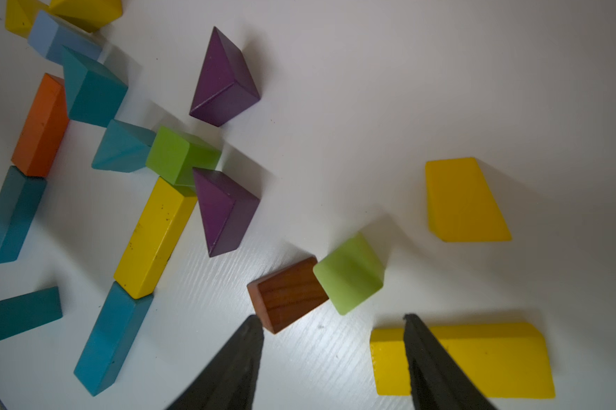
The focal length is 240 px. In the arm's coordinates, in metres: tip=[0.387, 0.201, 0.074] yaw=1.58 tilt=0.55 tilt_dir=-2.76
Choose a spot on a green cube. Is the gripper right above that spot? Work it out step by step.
Green cube: pixel (350, 272)
Where the gripper would land: (344, 296)
Gap right in the image ≈ 0.003 m
Gap up in the image ≈ 0.013 m
Image right, in the arm's axes = (cos(yaw), sin(yaw)) = (cos(1.58), sin(1.58)) = (-0.009, 1.000)
Image up, in the arm's axes = (-sin(yaw), cos(yaw)) = (-1.000, -0.009)
Move = gap right × image right + gap up × image up = 0.003 × (-0.009, 1.000) + 0.013 × (-1.000, -0.009) = (-0.013, 0.003) m
New position = tip + move = (0.387, 0.201) + (-0.013, 0.003) = (0.374, 0.204) m
Length of the move = √((-0.013)² + 0.003²) = 0.013 m
Lined up (within 0.02 m)? 0.013 < 0.02, so yes
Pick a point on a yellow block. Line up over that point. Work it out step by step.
Yellow block: pixel (170, 203)
Where the gripper would land: (344, 296)
Gap right in the image ≈ -0.138 m
Gap up in the image ≈ 0.047 m
Image right, in the arm's axes = (cos(yaw), sin(yaw)) = (cos(1.58), sin(1.58)) = (-0.009, 1.000)
Image up, in the arm's axes = (-sin(yaw), cos(yaw)) = (-1.000, -0.009)
Move = gap right × image right + gap up × image up = -0.138 × (-0.009, 1.000) + 0.047 × (-1.000, -0.009) = (-0.046, -0.138) m
New position = tip + move = (0.387, 0.201) + (-0.046, -0.138) = (0.341, 0.063) m
Length of the move = √((-0.046)² + (-0.138)²) = 0.145 m
Lined up before moving (within 0.02 m)? 0.145 ≥ 0.02, so no
